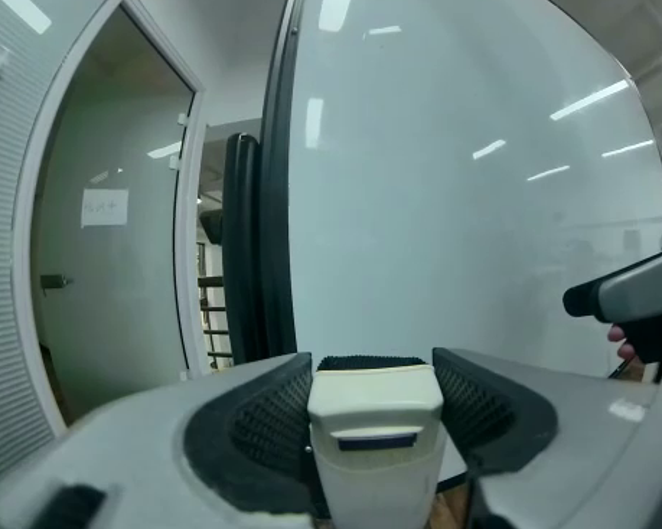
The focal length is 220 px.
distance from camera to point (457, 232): 14.4 cm
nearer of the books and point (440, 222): not in the image
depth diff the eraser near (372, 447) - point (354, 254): -8.1 cm
